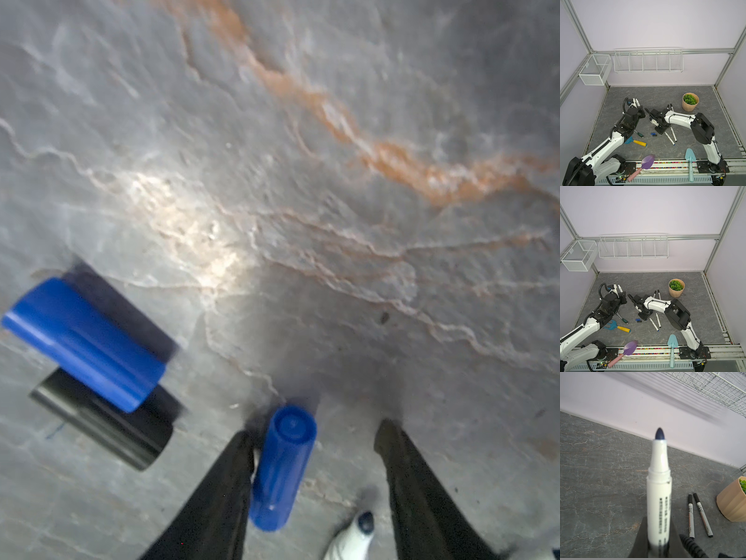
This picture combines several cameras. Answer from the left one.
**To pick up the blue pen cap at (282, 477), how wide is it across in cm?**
1.4 cm.

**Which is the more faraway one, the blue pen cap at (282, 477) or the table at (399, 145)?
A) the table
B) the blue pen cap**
B)

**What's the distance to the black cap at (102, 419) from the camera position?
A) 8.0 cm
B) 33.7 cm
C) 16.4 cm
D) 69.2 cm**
A)

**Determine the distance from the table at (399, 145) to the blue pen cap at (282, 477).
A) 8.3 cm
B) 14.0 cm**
A)

